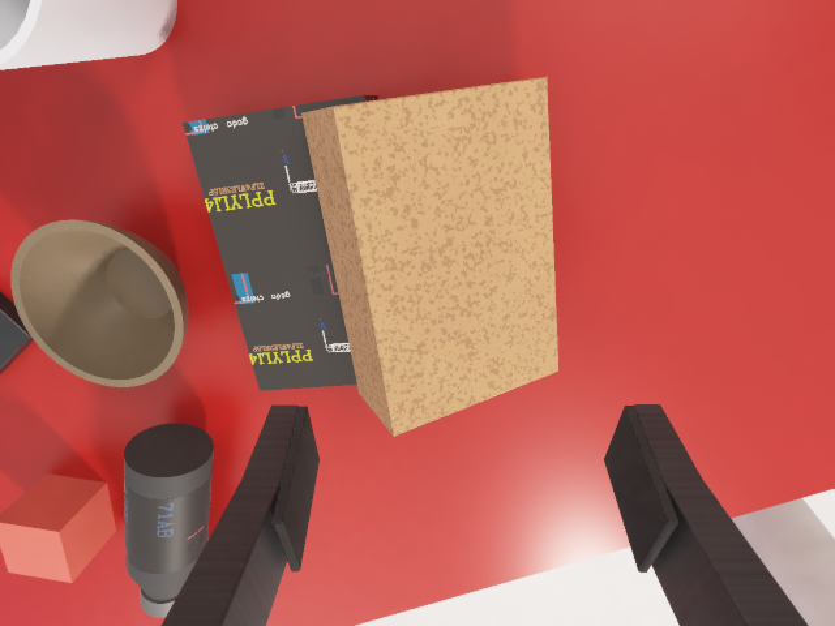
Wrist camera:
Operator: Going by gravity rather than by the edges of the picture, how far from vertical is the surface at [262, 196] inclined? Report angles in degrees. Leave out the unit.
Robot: 90
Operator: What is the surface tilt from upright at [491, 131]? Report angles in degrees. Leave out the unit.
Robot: 58
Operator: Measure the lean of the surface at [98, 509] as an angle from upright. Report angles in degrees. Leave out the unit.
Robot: 0
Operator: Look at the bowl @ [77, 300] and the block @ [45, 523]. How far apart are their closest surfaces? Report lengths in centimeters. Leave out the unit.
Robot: 10.9
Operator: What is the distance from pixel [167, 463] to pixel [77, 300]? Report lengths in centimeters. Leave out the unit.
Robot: 9.6
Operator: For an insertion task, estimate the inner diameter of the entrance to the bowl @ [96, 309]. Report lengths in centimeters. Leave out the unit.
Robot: 7.4
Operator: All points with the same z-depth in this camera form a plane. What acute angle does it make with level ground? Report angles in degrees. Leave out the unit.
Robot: 24
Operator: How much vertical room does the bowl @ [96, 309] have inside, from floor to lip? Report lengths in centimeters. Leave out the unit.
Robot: 3.4
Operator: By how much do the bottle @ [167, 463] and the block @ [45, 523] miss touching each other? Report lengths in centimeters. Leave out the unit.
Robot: 2.9
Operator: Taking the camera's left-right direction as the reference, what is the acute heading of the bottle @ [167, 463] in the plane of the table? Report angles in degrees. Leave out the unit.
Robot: 78
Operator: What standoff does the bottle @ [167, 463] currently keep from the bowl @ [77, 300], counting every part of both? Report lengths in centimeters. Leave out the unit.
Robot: 4.5
